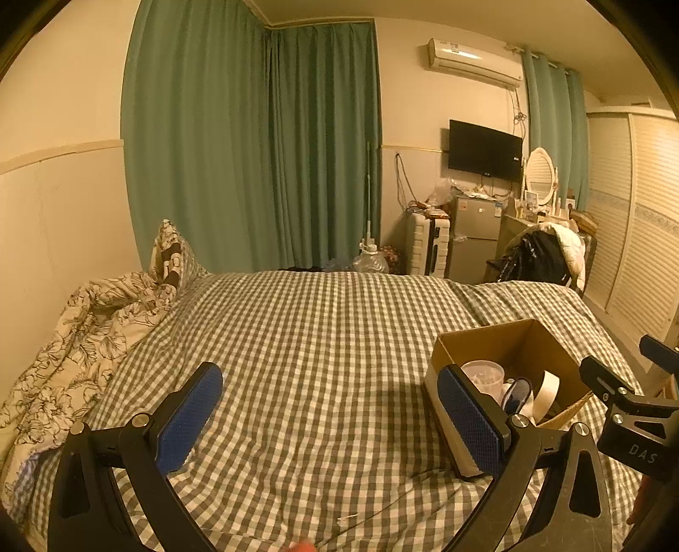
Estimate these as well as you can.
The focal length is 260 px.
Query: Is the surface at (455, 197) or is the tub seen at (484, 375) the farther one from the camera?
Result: the surface at (455, 197)
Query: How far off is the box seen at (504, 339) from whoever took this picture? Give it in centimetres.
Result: 36.6 cm
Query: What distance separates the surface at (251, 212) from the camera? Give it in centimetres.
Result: 170.2 cm
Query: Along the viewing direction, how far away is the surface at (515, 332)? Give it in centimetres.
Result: 36.2 cm
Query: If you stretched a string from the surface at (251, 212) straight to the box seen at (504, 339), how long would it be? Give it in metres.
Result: 1.699 m
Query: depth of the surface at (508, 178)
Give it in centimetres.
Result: 172.7 cm
